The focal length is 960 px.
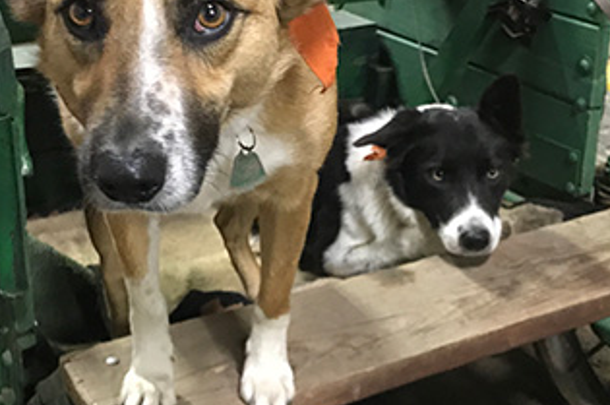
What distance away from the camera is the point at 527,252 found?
186 cm

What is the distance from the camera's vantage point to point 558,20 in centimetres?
212

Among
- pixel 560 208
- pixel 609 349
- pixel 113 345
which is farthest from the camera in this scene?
pixel 609 349

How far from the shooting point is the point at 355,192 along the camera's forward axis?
2.16m

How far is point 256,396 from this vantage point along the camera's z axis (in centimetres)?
144

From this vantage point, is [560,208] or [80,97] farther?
[560,208]

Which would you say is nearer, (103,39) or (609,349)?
(103,39)

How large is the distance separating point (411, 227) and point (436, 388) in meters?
0.68

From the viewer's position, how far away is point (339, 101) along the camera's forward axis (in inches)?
98.4

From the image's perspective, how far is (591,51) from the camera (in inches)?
81.4

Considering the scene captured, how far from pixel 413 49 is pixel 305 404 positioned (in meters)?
1.33

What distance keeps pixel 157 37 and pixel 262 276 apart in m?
0.46

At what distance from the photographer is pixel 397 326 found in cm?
163

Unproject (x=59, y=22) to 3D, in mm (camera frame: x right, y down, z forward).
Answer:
(-321, -235, 1238)

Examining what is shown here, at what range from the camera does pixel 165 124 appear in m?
1.12

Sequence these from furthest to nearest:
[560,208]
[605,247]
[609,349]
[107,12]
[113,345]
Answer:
[609,349] > [560,208] > [605,247] > [113,345] > [107,12]

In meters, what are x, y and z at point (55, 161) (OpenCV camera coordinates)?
(-0.61, -0.10, 2.33)

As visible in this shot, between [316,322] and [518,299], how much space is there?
0.37m

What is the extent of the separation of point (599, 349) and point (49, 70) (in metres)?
1.90

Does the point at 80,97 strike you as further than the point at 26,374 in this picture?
No

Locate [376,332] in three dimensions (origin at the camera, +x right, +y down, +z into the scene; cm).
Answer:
(12, 21, 161)

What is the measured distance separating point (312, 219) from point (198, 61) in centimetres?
105

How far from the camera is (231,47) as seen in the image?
1219mm
